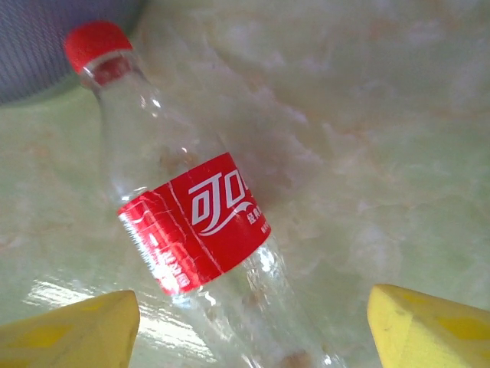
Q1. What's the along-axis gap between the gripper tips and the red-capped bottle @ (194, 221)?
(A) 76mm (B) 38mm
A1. (B) 38mm

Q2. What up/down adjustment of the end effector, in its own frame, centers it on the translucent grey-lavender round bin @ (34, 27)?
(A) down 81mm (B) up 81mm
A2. (B) up 81mm

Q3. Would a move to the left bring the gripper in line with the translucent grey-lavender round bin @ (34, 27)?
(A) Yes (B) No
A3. (A) Yes

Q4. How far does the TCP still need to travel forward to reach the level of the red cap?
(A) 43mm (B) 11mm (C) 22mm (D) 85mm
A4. (D) 85mm

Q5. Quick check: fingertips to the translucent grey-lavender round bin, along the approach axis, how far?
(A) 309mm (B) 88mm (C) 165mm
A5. (B) 88mm

